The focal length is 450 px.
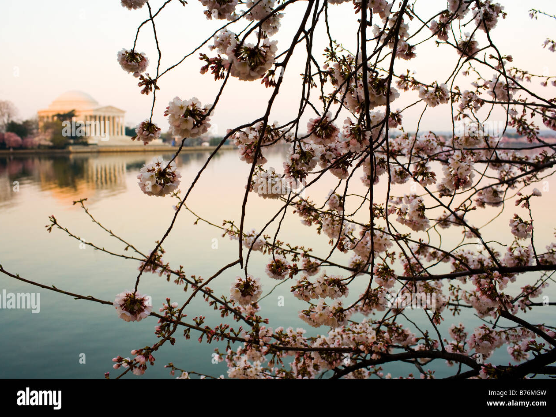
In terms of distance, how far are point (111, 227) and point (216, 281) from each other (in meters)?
6.04

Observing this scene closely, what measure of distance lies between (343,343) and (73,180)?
998 inches

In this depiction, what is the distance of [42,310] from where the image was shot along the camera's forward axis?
24.3ft

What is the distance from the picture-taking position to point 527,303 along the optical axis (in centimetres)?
351

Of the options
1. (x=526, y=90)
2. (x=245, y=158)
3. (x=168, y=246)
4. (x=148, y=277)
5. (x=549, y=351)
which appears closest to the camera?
(x=245, y=158)

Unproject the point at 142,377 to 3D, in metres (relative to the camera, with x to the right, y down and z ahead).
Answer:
(-1.62, 2.02, 5.42)

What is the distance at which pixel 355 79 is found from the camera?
5.58 feet

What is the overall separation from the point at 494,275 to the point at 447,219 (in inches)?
65.2

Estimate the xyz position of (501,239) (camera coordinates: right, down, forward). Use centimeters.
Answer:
(429, 60, 861)

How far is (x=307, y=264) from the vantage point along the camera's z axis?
3253mm

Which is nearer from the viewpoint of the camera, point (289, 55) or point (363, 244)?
point (289, 55)

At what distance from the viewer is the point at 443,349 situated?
2.58 meters

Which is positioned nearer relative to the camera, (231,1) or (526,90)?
(231,1)

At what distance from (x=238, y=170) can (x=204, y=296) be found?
26302 millimetres

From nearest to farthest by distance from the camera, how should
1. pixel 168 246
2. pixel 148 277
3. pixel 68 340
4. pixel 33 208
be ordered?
pixel 68 340 < pixel 148 277 < pixel 168 246 < pixel 33 208

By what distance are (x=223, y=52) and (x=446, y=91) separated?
2.10 m

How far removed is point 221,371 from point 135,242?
4.73 m

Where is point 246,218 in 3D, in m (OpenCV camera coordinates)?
(-0.71, 0.22, 10.01)

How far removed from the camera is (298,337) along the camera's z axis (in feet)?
12.0

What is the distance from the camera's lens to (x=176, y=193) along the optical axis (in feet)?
9.55

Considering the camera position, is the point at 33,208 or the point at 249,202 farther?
the point at 33,208

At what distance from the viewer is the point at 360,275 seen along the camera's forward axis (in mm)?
4987

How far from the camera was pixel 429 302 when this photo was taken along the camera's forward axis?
3282 millimetres
